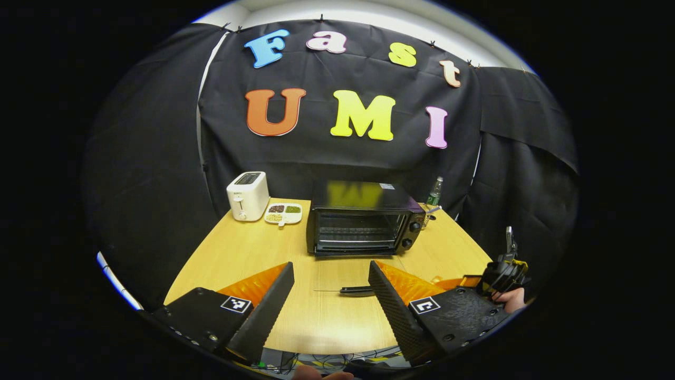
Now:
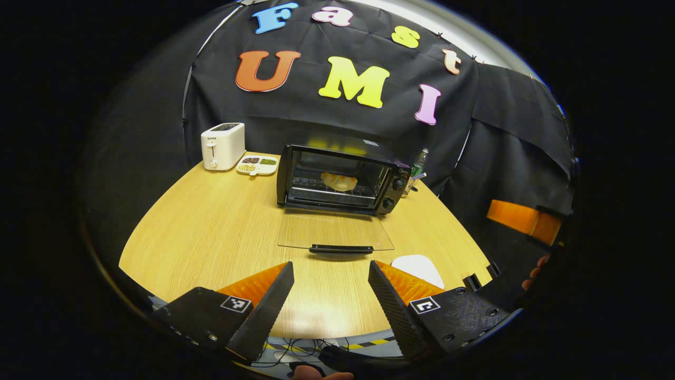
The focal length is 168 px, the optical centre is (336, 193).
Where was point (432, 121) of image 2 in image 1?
[443, 145]
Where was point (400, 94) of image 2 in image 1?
[408, 121]
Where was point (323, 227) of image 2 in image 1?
[350, 270]
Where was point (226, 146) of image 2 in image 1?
[252, 199]
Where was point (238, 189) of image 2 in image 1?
[269, 240]
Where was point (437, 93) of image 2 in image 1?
[444, 113]
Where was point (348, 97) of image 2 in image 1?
[359, 134]
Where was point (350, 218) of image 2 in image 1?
[374, 259]
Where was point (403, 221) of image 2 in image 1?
[421, 253]
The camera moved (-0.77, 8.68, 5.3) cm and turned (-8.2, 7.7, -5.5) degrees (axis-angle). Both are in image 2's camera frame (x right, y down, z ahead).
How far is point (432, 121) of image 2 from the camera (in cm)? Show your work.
Same point in image 1: (443, 145)
Lens distortion: too large to triangulate
Estimated depth ≈ 76.1 cm
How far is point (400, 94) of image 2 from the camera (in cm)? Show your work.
Same point in image 1: (408, 121)
Lens distortion: too large to triangulate
Estimated depth ≈ 69.6 cm
